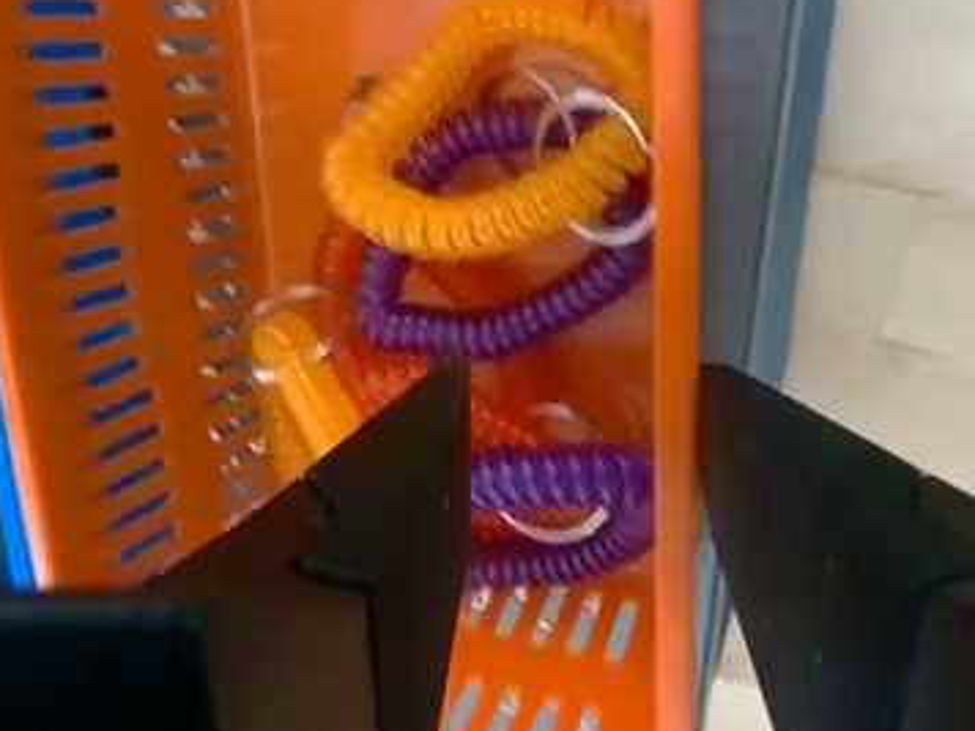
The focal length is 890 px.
Operator: Where in the image can you see the orange tray?
Robot: x=9, y=234
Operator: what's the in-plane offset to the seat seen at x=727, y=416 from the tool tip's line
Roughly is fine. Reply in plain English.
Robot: I can't find the seat in this picture.
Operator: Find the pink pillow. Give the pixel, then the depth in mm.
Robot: I don't see a pink pillow.
